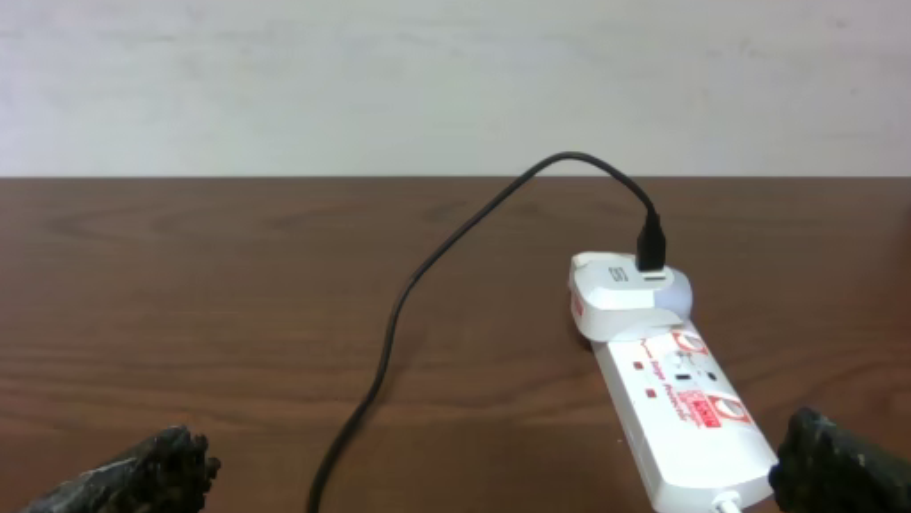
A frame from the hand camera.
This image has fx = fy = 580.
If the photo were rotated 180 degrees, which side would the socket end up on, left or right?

left

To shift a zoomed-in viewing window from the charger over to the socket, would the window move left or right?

right

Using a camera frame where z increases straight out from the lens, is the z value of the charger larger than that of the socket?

yes

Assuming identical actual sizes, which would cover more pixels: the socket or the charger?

the socket

